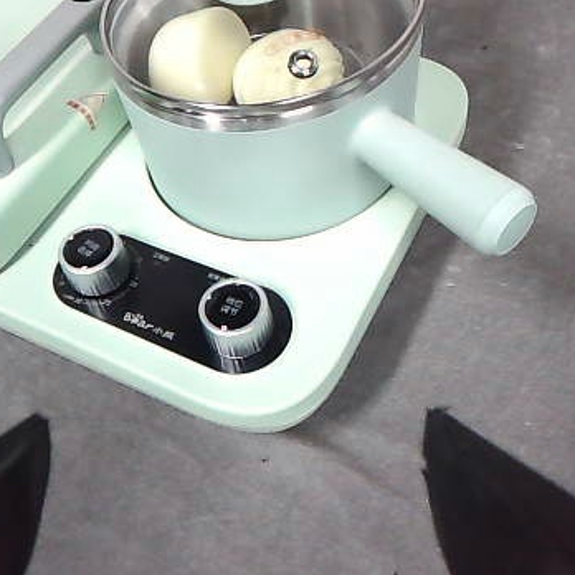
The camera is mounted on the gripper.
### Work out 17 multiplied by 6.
17 multiplied by 6 is 102.

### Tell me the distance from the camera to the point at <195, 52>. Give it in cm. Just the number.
38.0

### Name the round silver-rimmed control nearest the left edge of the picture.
A control knob

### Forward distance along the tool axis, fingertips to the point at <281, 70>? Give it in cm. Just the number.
24.9

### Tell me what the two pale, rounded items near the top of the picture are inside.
The two pale, rounded items are in the light green pot.

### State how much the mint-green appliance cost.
Can't tell from the photo

